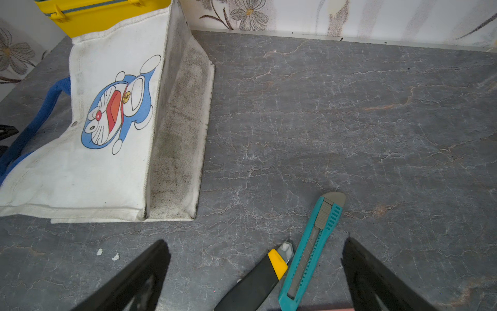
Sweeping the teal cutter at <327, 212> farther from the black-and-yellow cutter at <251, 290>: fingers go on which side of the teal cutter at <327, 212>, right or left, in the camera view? left
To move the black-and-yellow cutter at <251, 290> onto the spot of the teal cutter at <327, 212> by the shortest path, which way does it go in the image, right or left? right
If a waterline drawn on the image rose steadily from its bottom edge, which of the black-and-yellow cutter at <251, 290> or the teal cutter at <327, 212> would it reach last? the teal cutter
